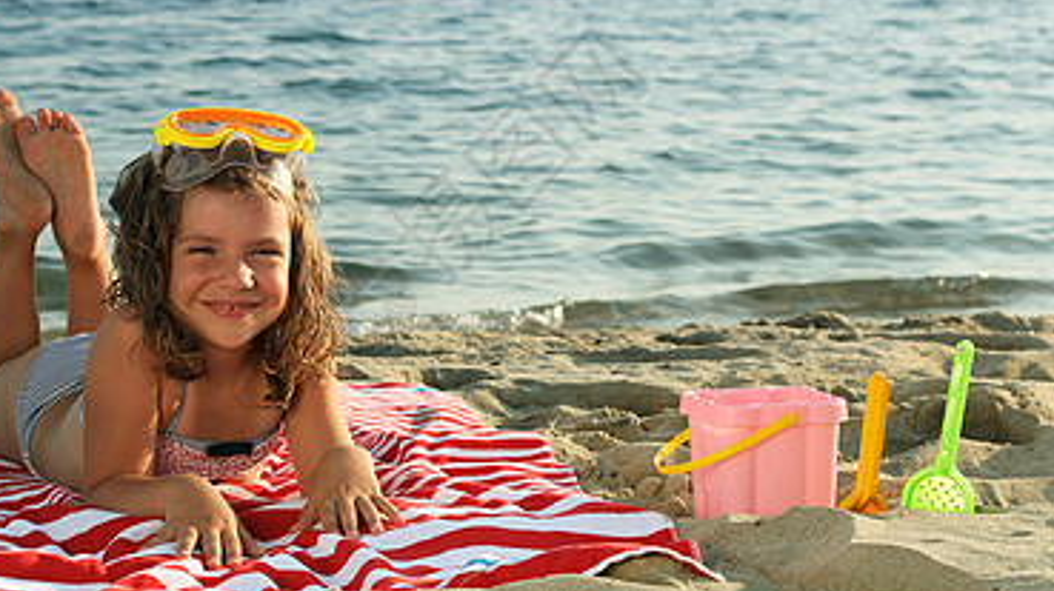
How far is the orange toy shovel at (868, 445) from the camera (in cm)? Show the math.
Opposite edges: (884, 375), (851, 512)
Physical span ≈ 31.6 cm
Span in the image = √((884 − 851)² + (512 − 375)²) = 141 px
Focal length ≈ 1270 px
Depth = focal length × physical span / span in the image = 1270 × 31.6 / 141 = 284.6 cm
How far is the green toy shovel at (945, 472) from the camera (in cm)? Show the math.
Opposite edges: (958, 342), (956, 513)
Physical span ≈ 38.7 cm
Span in the image = √((958 − 956)² + (513 − 342)²) = 171 px
Depth = focal length × physical span / span in the image = 1270 × 38.7 / 171 = 287.4 cm
